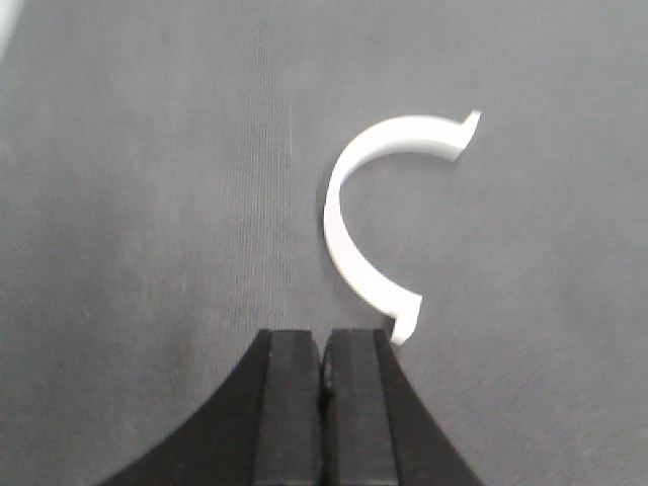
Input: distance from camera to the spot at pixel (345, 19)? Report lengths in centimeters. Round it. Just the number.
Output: 47
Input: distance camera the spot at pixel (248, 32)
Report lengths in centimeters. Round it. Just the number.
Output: 45
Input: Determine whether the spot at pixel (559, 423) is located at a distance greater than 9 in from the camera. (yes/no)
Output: Yes
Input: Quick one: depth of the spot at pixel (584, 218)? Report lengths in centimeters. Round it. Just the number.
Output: 41
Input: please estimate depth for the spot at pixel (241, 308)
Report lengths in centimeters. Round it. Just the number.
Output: 34
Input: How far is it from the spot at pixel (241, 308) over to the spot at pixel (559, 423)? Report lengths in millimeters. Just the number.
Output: 225
